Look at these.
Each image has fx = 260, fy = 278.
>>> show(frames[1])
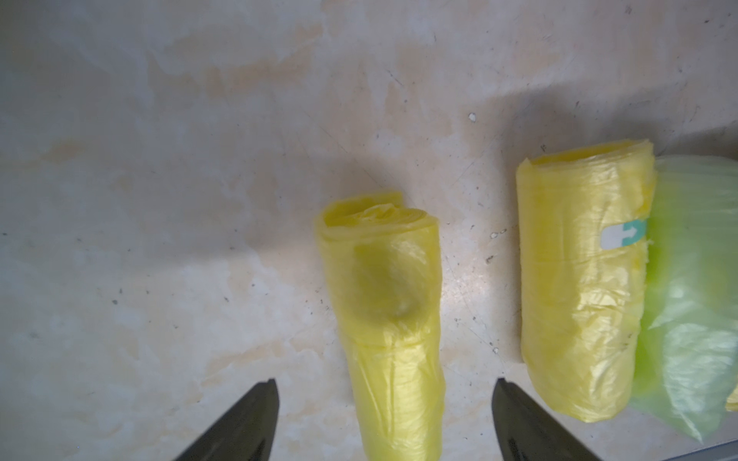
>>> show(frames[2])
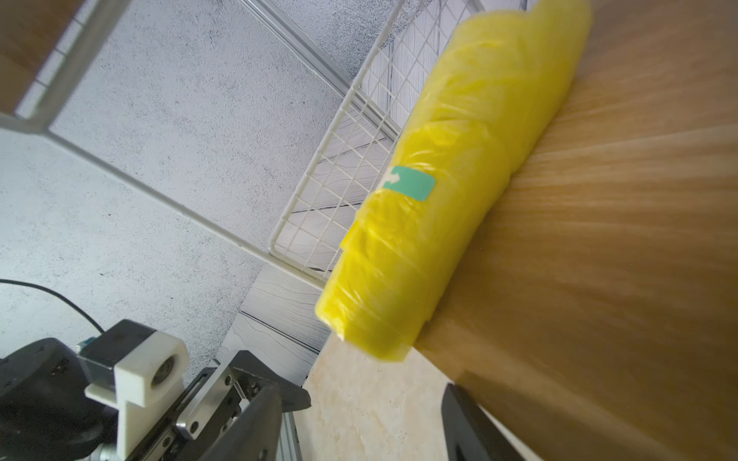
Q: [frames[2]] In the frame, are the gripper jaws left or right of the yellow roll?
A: Left
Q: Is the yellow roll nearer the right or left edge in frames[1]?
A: Right
